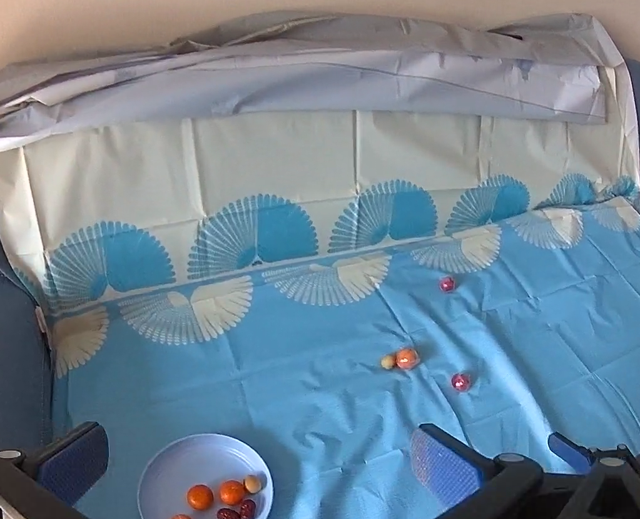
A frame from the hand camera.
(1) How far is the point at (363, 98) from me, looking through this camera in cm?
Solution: 85.8
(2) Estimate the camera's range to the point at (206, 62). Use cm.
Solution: 76.0
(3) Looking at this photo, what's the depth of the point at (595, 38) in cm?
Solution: 104.9
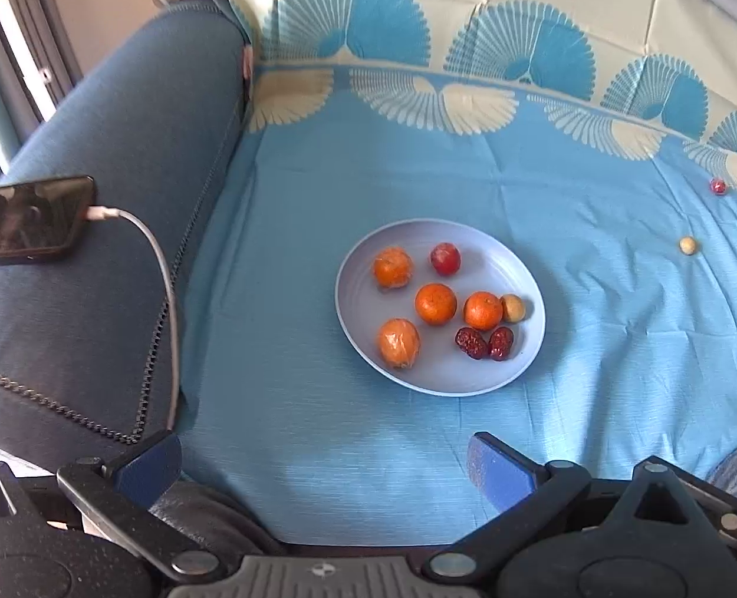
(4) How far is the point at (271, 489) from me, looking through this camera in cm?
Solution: 30.3
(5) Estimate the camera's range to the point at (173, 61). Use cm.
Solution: 43.0
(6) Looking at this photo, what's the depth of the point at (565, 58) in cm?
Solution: 60.6
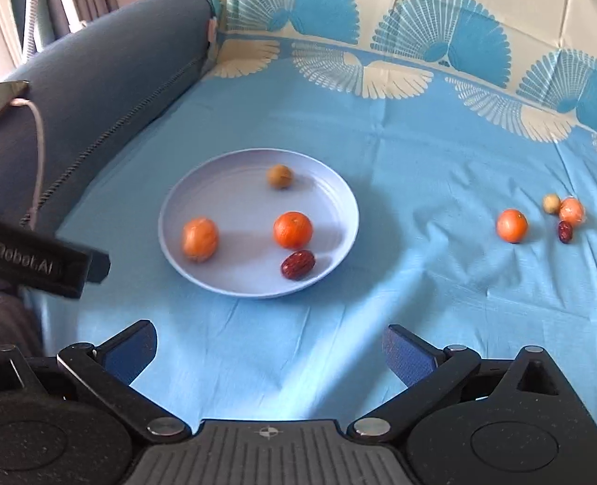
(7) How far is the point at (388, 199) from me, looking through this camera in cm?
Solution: 38.5
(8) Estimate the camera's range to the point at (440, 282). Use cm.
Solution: 30.9
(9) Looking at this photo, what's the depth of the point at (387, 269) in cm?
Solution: 32.3
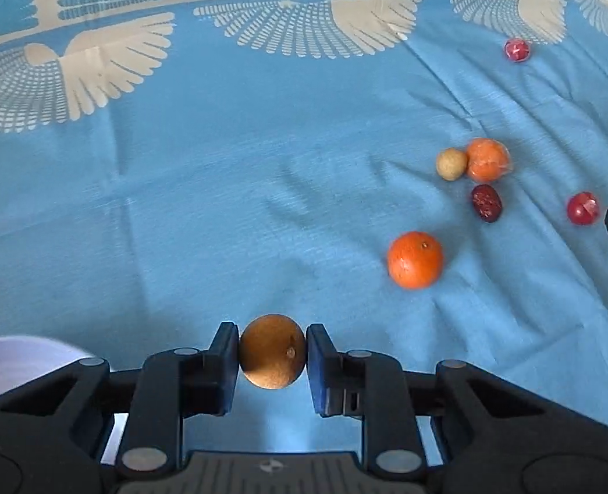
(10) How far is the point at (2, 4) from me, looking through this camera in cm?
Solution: 31.7
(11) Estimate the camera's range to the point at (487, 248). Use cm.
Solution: 30.1
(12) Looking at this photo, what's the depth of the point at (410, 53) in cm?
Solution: 41.7
